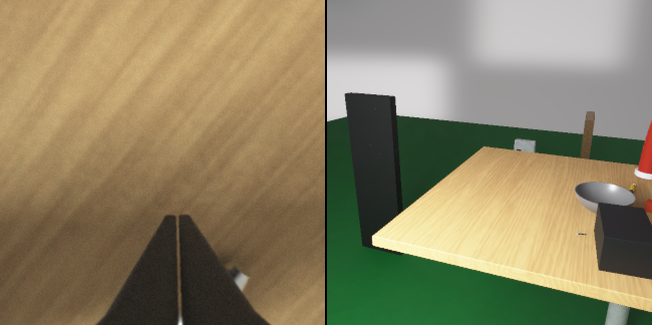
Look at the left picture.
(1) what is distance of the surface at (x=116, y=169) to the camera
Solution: 11.5 centimetres
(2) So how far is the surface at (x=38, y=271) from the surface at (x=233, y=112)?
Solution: 7.7 centimetres
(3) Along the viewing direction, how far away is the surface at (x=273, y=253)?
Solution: 12.3 centimetres
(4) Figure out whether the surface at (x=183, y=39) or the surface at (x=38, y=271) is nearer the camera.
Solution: the surface at (x=183, y=39)
